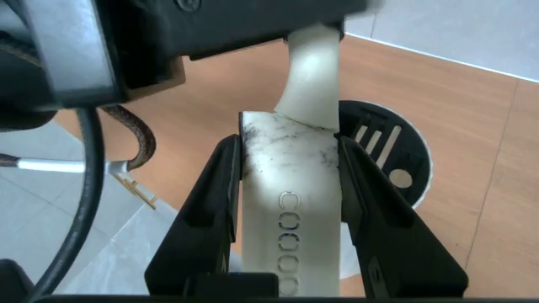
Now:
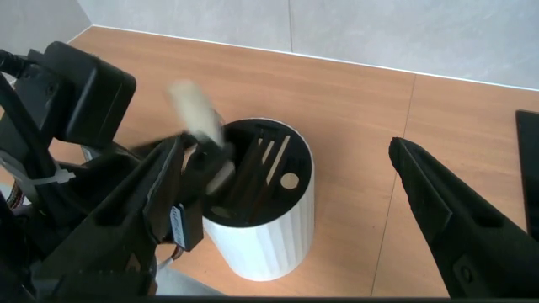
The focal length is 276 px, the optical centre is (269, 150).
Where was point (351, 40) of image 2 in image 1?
[448, 32]
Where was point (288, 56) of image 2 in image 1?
[366, 42]
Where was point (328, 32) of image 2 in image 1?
[421, 19]
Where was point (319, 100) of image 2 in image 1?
[400, 94]
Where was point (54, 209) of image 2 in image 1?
moved
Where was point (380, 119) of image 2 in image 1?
[471, 125]
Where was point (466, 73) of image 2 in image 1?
out of view
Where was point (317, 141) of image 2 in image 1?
hidden
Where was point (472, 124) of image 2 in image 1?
out of view
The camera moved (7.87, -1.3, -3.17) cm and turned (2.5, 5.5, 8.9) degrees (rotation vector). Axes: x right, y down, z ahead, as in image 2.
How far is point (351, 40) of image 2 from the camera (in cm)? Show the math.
Match in image 1: (448, 32)
Lens distortion: small
With the camera's turn undone = (448, 32) rotated by (-2.5, -5.5, -8.9) degrees = (392, 29)
Shift in x = 392 − 351 = 41 px
Pixels from centre = 392 − 269 = 123 px
Depth = (focal length × move right − pixels from centre × move ahead) / shift = (276 × 7.87 − 123 × (-3.17)) / 41 = (2172.12 − (-389.91)) / 41 = 2562.03 / 41 = 62.5 cm
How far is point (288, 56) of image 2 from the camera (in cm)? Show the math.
Match in image 1: (366, 42)
Lens distortion: small
With the camera's turn undone = (366, 42) rotated by (-2.5, -5.5, -8.9) degrees = (320, 47)
Shift in x = 320 − 288 = 32 px
Pixels from centre = 320 − 269 = 51 px
Depth = (focal length × move right − pixels from centre × move ahead) / shift = (276 × 7.87 − 51 × (-3.17)) / 32 = (2172.12 − (-161.67)) / 32 = 2333.79 / 32 = 72.9 cm
